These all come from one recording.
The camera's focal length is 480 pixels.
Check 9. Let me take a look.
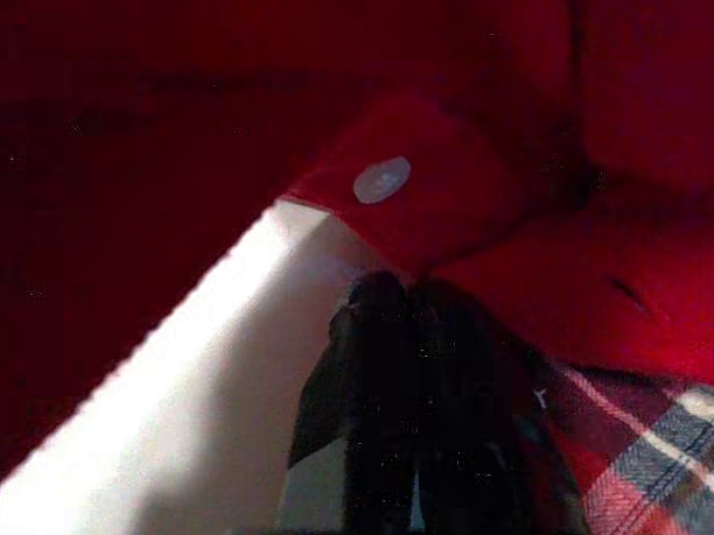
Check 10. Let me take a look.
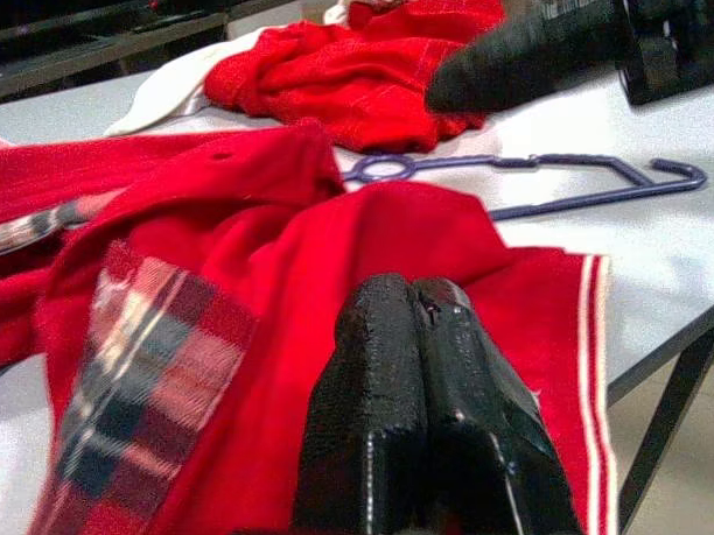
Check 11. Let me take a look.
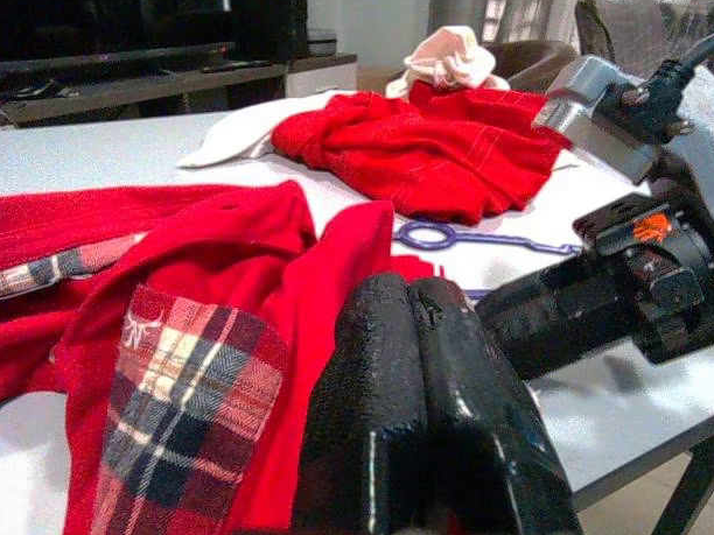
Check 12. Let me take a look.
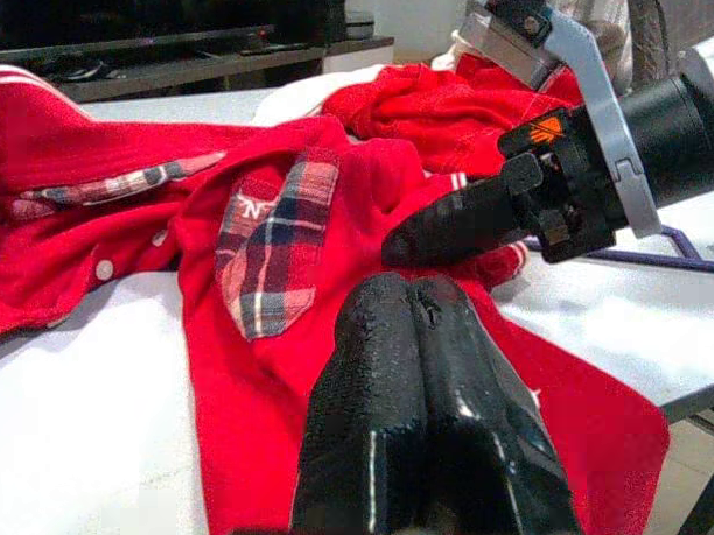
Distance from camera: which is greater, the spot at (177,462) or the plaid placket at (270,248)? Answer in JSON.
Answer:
{"value": "plaid placket at (270,248)"}
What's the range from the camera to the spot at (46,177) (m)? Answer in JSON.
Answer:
{"value_m": 0.267}
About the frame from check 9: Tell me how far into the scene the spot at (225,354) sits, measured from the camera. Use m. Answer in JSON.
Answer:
{"value_m": 0.116}
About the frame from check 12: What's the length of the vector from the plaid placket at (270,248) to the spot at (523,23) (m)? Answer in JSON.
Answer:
{"value_m": 0.143}
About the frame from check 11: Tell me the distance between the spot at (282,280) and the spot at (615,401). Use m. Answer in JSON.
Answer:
{"value_m": 0.166}
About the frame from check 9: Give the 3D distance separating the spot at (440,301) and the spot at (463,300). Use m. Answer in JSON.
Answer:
{"value_m": 0.004}
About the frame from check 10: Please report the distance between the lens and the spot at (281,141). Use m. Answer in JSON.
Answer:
{"value_m": 0.198}
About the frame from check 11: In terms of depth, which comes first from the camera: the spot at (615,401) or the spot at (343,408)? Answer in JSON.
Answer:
{"value": "spot at (343,408)"}
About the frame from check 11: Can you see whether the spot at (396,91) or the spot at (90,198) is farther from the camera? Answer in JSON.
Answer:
{"value": "spot at (396,91)"}
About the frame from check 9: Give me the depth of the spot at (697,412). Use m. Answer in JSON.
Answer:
{"value_m": 0.084}
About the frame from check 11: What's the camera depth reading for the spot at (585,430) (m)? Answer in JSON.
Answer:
{"value_m": 0.205}
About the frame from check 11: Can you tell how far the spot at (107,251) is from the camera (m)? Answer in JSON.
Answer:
{"value_m": 0.227}
